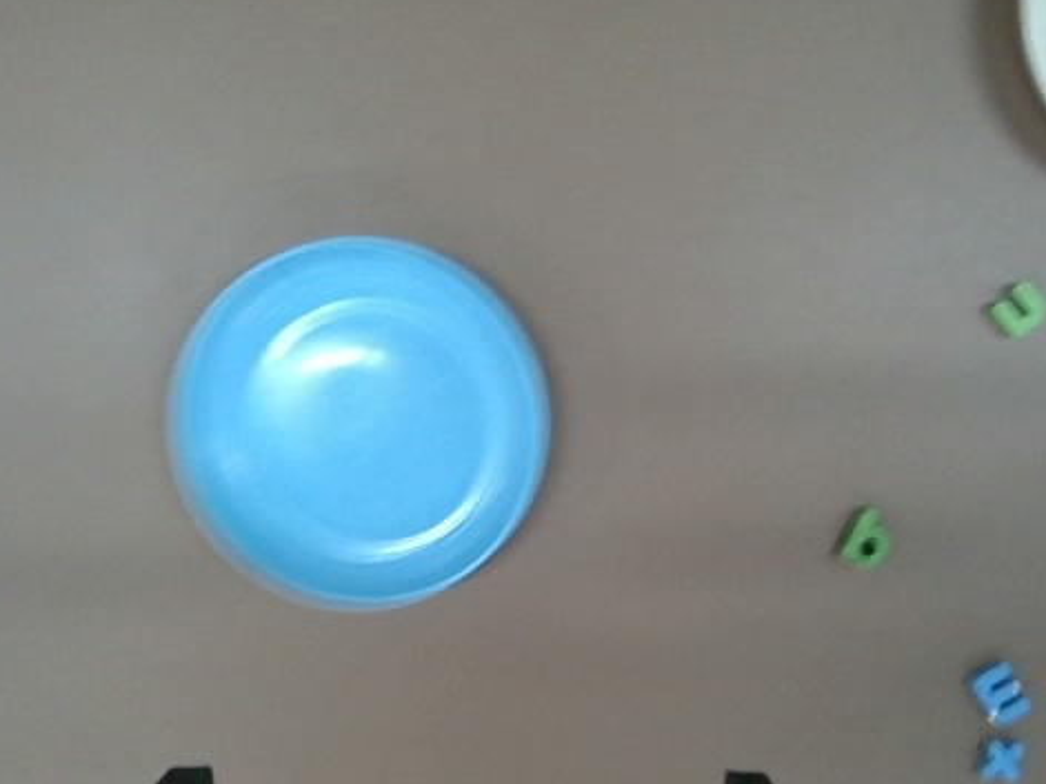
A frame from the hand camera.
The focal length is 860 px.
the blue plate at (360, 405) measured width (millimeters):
204
